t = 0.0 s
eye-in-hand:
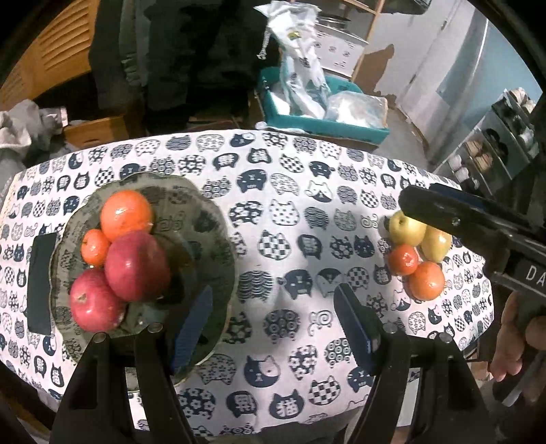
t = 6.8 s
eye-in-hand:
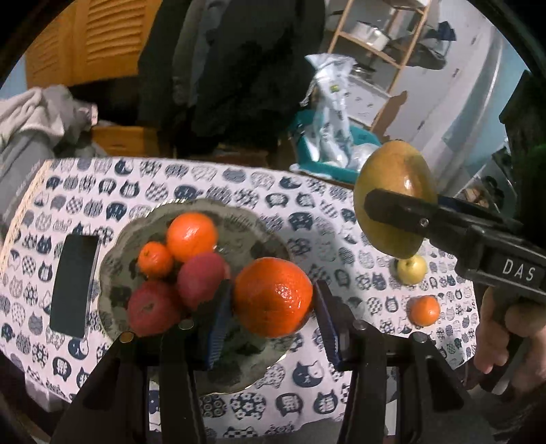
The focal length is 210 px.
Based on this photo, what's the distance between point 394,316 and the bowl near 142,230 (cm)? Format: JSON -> {"value_cm": 44.3}
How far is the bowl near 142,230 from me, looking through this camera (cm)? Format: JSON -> {"value_cm": 25.8}
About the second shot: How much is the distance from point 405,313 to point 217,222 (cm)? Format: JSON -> {"value_cm": 38.5}
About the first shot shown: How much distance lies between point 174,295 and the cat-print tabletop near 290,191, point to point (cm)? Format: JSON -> {"value_cm": 19.6}
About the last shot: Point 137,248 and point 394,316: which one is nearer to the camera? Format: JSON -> {"value": "point 137,248"}
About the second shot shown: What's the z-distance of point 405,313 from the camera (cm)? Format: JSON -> {"value_cm": 32.5}
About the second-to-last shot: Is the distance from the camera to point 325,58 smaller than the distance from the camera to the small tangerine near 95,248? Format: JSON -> {"value": false}
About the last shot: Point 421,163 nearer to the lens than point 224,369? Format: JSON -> {"value": true}
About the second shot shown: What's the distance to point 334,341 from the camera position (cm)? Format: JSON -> {"value_cm": 7.3}
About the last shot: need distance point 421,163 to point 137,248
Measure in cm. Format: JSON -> {"value_cm": 33.8}
